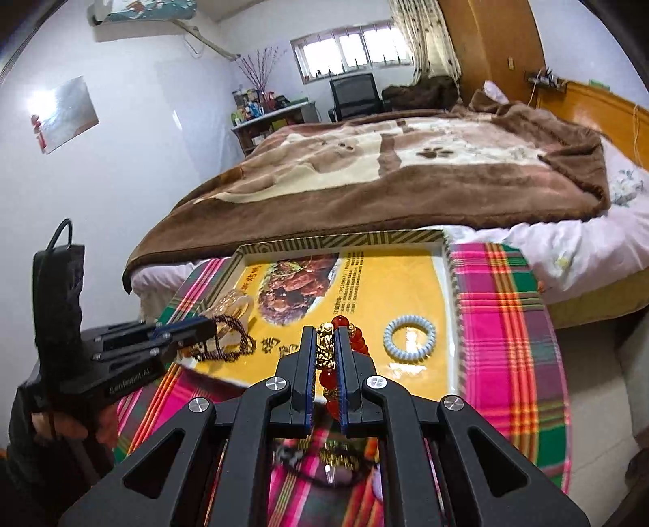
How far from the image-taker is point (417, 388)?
0.199 meters

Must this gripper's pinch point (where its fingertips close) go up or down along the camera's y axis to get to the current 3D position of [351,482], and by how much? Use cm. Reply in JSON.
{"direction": "down", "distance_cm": 13.6}

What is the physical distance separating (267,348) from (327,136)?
1.106 meters

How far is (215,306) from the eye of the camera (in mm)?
290

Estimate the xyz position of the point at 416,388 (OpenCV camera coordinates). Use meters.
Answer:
(0.086, 0.106, 0.200)

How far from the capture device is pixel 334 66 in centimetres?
187.4

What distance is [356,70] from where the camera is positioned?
6.084ft

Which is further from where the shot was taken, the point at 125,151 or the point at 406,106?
the point at 406,106

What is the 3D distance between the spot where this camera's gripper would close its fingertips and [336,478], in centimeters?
13.8

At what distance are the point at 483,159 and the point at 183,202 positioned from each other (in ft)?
3.457

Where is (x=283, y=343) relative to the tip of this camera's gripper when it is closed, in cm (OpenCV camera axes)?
(-4.6, 4.6, 15.0)

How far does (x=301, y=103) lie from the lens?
1.866 metres

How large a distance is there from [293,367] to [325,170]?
79.5 cm

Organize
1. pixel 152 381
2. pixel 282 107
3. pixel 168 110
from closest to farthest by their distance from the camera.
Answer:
pixel 152 381
pixel 168 110
pixel 282 107

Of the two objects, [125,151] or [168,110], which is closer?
[125,151]

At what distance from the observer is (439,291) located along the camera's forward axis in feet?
0.893

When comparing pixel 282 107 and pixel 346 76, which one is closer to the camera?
pixel 346 76

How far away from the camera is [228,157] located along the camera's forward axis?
2001 millimetres

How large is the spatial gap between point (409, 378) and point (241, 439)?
0.194m

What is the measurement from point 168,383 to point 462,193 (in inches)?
27.50

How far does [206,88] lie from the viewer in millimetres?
1617

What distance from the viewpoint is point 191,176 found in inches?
63.40

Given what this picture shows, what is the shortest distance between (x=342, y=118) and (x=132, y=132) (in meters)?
1.842

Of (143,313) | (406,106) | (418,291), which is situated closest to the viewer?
(418,291)

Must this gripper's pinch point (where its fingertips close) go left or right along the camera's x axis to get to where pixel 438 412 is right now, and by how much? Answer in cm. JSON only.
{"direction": "right", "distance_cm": 3.6}

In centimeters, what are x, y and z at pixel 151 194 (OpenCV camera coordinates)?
(-110.6, -50.3, 128.7)

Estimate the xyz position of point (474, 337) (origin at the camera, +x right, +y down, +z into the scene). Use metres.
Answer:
(0.158, 0.068, 0.218)
